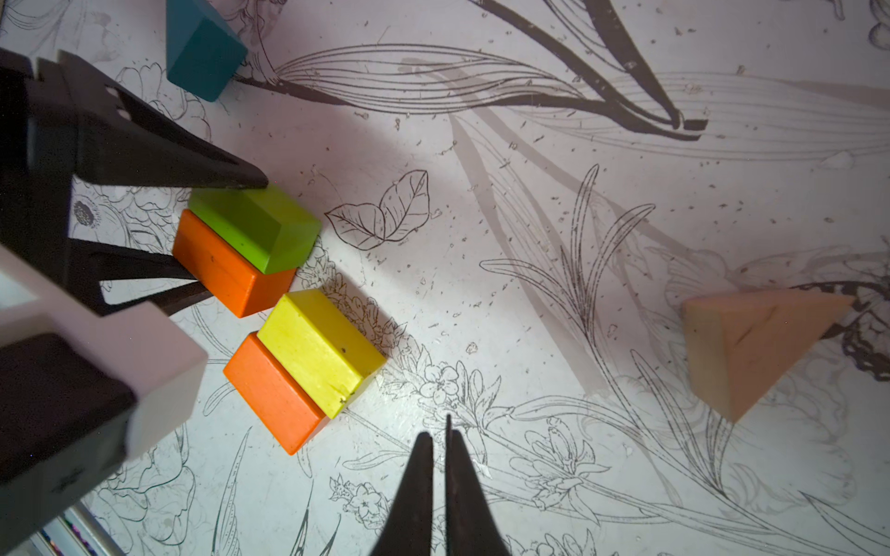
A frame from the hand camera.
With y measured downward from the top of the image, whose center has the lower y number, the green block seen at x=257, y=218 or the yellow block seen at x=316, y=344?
the green block
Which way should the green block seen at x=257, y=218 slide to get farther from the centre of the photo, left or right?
left
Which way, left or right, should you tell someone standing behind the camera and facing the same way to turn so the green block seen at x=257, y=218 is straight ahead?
left
